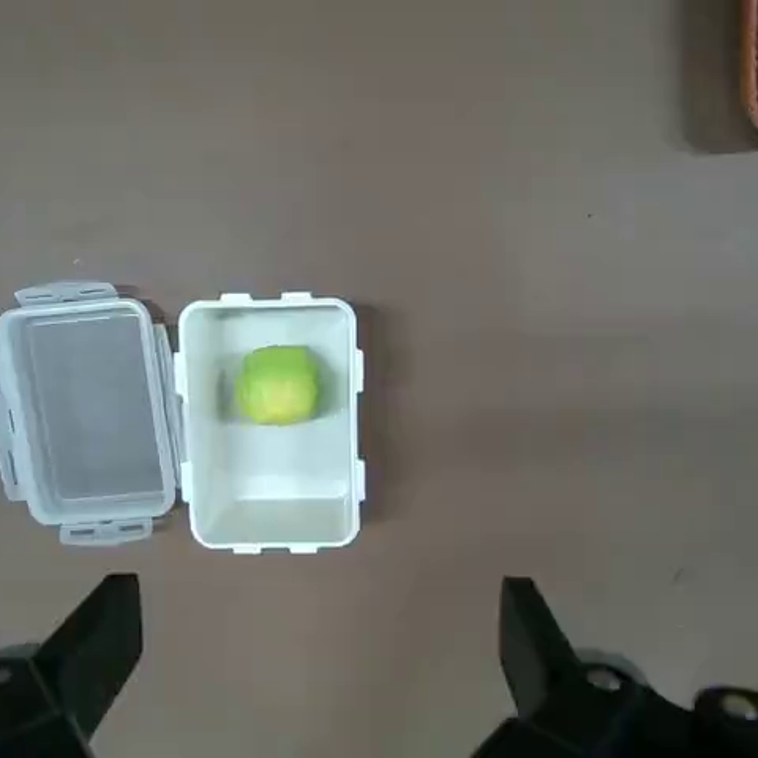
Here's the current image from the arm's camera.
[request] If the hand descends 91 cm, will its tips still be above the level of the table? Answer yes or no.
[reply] no
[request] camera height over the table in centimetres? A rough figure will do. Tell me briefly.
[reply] It's 62 cm up.
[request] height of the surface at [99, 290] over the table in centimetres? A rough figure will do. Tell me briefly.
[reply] Its height is 2 cm.
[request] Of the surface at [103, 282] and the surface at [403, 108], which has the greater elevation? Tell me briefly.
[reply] The surface at [103, 282] is higher.
